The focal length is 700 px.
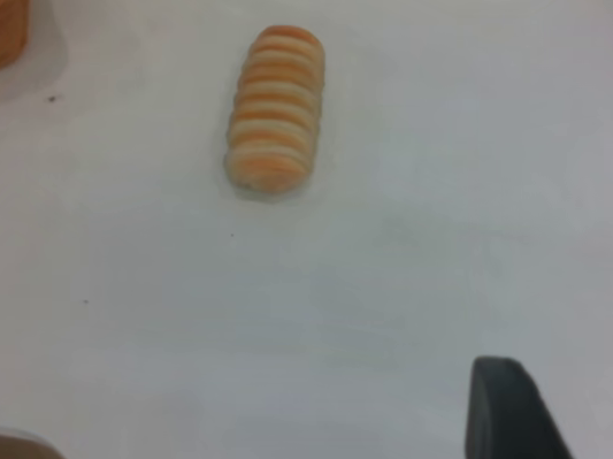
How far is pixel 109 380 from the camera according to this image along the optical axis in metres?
0.420

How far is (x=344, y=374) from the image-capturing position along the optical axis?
1.427 feet

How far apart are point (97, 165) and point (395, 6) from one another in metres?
0.296

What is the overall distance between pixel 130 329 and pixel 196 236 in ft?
0.257

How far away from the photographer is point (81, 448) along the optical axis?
0.398m

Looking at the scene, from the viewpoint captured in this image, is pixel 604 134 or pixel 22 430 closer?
pixel 22 430

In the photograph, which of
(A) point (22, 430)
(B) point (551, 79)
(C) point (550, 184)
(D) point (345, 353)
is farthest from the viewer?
(B) point (551, 79)

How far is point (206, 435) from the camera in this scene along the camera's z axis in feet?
1.337

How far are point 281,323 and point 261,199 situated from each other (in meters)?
0.097

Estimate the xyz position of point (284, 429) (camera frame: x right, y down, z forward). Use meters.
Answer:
(-0.013, 0.118, 0.414)

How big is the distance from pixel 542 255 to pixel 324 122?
18.8 centimetres

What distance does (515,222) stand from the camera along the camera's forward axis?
1.666 feet

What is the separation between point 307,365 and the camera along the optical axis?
43.6 cm

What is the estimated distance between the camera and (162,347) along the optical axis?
43.3cm

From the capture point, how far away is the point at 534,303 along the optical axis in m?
0.474

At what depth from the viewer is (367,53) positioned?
23.02 inches

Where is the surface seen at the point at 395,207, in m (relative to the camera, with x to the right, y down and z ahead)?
(0.064, -0.016, 0.505)

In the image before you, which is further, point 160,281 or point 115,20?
point 115,20

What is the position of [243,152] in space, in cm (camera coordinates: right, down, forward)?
(-4.3, -5.3, 47.8)

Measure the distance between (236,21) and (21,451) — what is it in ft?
1.218

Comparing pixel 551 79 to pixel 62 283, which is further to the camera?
pixel 551 79

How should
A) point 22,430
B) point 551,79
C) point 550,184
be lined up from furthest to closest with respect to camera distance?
point 551,79
point 550,184
point 22,430

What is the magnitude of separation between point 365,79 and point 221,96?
0.385 feet
